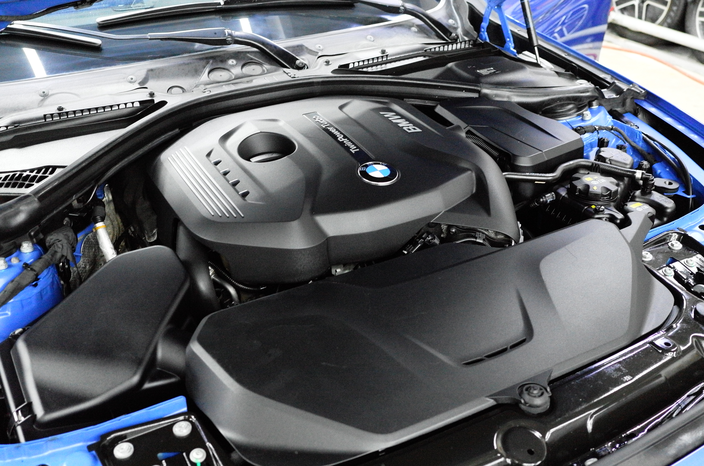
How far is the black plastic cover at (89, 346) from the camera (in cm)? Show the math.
Edge pixels: (26, 400), (183, 267)
Physical span ~ 30.3 cm
Span in the image = sqrt((183 - 26)**2 + (400 - 267)**2) = 206 px
Focal length ~ 700 px
Distance from the camera = focal length * physical span / span in the image = 700 * 30.3 / 206 = 103.0 cm
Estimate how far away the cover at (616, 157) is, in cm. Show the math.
Edge pixels: (596, 152), (633, 161)
Physical span ~ 8.1 cm
Span in the image = sqrt((633 - 596)**2 + (161 - 152)**2) = 38 px
Distance from the camera = focal length * physical span / span in the image = 700 * 8.1 / 38 = 149.2 cm
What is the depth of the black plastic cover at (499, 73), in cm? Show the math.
Edge pixels: (447, 65), (575, 80)
Physical span ~ 28.9 cm
Span in the image = sqrt((575 - 447)**2 + (80 - 65)**2) = 129 px
Distance from the camera = focal length * physical span / span in the image = 700 * 28.9 / 129 = 156.8 cm
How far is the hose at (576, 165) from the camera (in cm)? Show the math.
Edge pixels: (503, 174), (648, 173)
Physical span ~ 28.2 cm
Span in the image = sqrt((648 - 503)**2 + (174 - 173)**2) = 145 px
Distance from the camera = focal length * physical span / span in the image = 700 * 28.2 / 145 = 136.1 cm
